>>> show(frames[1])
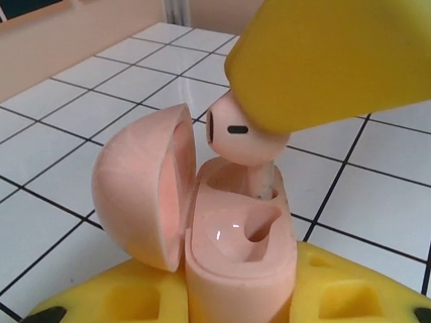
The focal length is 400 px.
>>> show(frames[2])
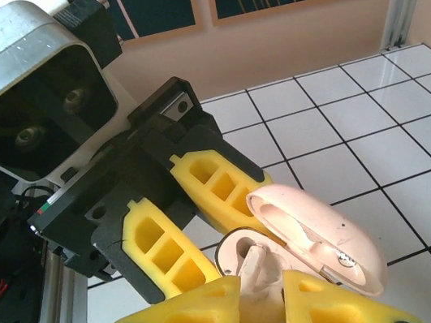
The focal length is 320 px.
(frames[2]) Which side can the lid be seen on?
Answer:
Right
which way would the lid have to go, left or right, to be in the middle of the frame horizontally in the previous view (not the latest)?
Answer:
Right
